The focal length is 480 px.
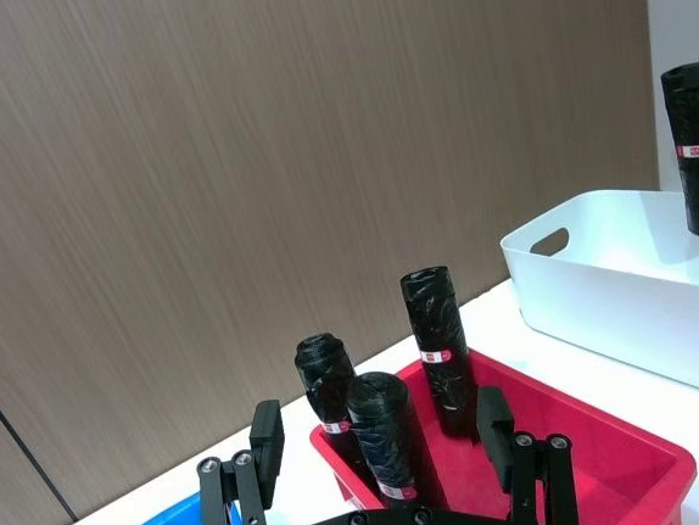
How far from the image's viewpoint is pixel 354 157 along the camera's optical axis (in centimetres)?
58.3

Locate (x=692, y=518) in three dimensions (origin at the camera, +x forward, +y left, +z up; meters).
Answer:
(0.333, -0.241, -0.179)

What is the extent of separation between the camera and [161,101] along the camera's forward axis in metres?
0.48

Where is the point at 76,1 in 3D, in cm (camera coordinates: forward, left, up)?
(43.5, 25.0, 23.9)

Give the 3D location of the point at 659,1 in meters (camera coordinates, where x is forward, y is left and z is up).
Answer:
(0.709, -0.475, 0.400)

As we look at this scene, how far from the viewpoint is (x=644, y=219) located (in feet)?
1.94

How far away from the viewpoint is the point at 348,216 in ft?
1.95

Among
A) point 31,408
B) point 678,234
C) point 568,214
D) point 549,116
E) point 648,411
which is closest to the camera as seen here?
point 648,411

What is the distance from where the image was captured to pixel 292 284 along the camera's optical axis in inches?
22.92

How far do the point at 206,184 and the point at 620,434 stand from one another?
0.44 metres

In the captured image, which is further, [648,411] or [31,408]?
[31,408]

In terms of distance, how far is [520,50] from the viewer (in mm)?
653

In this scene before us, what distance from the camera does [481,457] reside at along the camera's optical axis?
0.43 m

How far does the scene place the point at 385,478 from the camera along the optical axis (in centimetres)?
30.9

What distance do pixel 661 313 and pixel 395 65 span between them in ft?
1.30

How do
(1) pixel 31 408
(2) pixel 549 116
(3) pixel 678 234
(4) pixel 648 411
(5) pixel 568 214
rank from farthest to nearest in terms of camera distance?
(2) pixel 549 116 > (5) pixel 568 214 > (3) pixel 678 234 > (1) pixel 31 408 > (4) pixel 648 411

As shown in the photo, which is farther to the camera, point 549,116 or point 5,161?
point 549,116

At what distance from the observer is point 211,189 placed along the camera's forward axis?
0.52 m

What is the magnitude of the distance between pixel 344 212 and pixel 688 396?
0.40m

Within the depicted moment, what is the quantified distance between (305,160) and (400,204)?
0.14 m

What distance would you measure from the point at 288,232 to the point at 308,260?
4.4 cm

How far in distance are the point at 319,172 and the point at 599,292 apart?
0.33 m

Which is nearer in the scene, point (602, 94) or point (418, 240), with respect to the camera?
point (418, 240)
